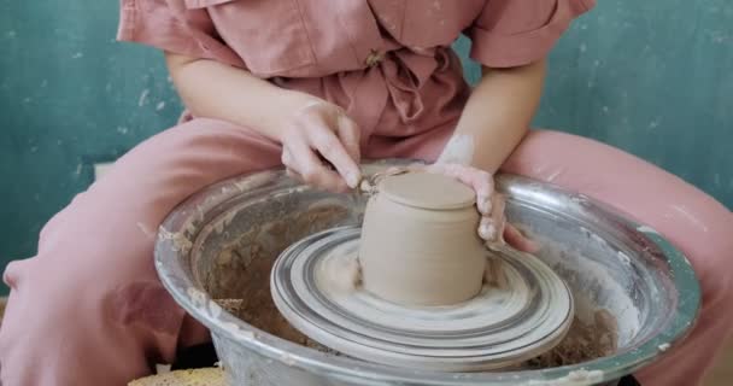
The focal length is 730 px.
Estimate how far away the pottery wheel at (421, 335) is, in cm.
78.0
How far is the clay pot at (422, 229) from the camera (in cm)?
78.6
